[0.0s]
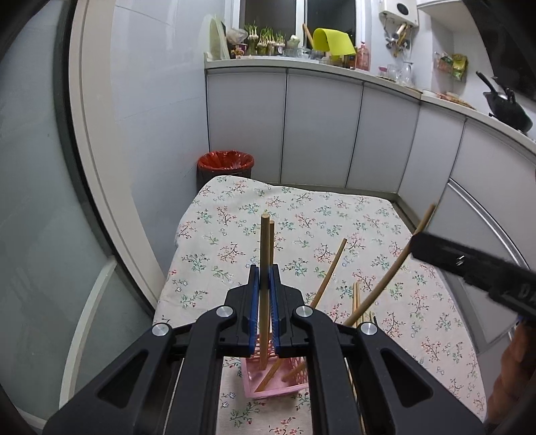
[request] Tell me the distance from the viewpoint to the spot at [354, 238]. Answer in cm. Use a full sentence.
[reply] The picture puts the spot at [354, 238] at a depth of 46.3cm.
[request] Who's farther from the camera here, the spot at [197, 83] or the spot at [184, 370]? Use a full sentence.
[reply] Of the pair the spot at [197, 83] and the spot at [184, 370], the one farther out is the spot at [197, 83].
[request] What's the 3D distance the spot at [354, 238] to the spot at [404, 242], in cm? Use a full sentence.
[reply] The estimated distance from the spot at [404, 242] to the spot at [354, 238] is 15.6cm.
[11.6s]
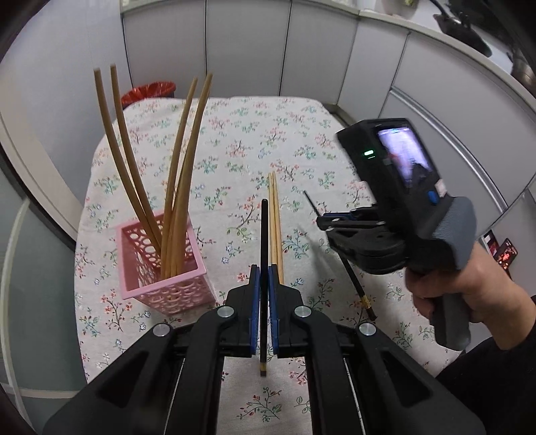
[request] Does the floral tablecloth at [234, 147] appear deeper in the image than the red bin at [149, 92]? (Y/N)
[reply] N
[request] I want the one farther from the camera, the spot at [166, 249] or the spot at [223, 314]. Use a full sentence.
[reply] Between the spot at [166, 249] and the spot at [223, 314], the more distant from the lens is the spot at [166, 249].
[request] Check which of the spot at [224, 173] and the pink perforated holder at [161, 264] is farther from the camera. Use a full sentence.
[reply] Of the two, the spot at [224, 173] and the pink perforated holder at [161, 264], the farther is the spot at [224, 173].
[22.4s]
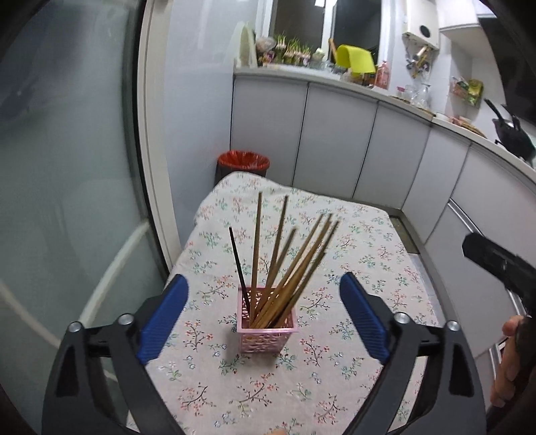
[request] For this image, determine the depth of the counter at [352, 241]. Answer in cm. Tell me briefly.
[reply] The counter at [352, 241] sits 52.9cm from the camera.
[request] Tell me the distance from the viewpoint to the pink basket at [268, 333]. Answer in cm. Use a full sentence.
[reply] In camera coordinates, the pink basket at [268, 333] has a depth of 22.5cm.
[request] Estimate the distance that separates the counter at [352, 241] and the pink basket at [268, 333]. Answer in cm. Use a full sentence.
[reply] A string stretched from the counter at [352, 241] to the pink basket at [268, 333] would measure 39.3cm.
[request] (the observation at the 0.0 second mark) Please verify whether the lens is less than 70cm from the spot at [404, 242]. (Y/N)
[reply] Y
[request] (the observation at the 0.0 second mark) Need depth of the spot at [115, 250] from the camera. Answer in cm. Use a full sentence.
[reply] The distance from the camera to the spot at [115, 250] is 22.0cm.
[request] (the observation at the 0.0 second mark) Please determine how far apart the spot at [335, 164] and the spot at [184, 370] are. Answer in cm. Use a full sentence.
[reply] The spot at [184, 370] lies at a distance from the spot at [335, 164] of about 116.2cm.
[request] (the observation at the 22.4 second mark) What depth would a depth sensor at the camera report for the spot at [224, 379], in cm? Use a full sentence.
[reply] Relative to the camera, the spot at [224, 379] sits at a depth of 23.6cm.
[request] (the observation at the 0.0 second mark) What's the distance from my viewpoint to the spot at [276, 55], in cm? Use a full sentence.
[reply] The range from the camera to the spot at [276, 55] is 114.2cm.
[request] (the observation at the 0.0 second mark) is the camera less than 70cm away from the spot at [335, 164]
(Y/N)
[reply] N
